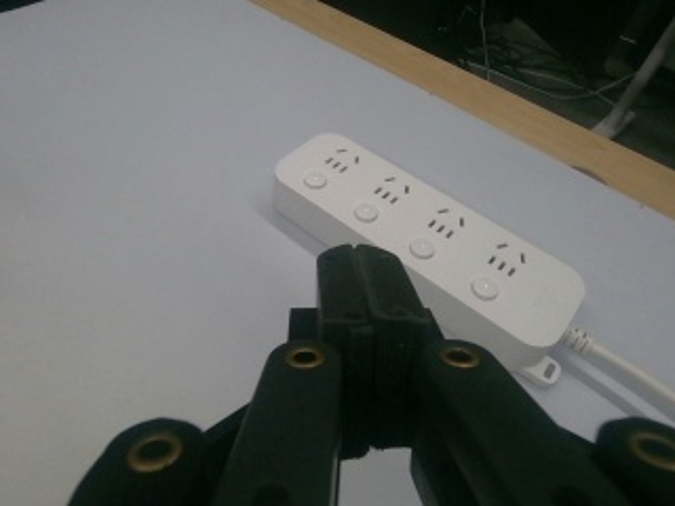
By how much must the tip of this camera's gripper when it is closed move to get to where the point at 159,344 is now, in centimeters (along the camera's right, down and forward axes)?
(-10.1, 4.5, 13.7)

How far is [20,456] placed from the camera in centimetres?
20.5

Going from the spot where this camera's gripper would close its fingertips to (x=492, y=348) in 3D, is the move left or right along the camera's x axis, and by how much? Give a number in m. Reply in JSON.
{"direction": "right", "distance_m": 0.084}

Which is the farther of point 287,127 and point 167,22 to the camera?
point 167,22

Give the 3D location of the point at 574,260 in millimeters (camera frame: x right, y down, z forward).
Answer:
(163, 5, 328)

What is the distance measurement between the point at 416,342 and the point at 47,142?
1.220 feet

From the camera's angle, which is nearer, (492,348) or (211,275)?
(492,348)

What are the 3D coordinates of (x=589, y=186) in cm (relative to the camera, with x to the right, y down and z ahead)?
(19.8, -5.3, 37.6)

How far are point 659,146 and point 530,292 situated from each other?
173.4cm

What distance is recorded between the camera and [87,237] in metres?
0.290

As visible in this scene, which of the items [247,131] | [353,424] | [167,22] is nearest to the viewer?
[353,424]

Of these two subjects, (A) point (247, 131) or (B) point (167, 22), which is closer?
(A) point (247, 131)

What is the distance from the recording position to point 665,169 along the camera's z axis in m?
0.431

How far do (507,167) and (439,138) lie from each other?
0.060 metres

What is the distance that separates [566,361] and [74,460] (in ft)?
0.878

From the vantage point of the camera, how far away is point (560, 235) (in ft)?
1.119

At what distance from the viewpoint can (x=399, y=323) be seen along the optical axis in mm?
76

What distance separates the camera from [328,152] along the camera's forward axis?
0.321 metres

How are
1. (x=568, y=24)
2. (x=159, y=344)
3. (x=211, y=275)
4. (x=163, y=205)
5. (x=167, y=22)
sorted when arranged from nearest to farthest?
(x=159, y=344)
(x=211, y=275)
(x=163, y=205)
(x=167, y=22)
(x=568, y=24)

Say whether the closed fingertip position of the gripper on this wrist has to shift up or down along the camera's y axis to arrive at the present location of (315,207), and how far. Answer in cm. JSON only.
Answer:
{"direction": "up", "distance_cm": 3.5}

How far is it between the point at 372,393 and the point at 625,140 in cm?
187.8

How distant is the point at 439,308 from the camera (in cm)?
26.9

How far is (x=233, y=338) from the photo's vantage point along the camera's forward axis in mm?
259

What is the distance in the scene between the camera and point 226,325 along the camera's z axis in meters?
0.263

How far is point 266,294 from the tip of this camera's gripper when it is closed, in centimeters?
17.5

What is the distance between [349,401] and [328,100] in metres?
0.376

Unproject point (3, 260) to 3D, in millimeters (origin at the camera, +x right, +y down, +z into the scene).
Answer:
(-209, 5, 271)
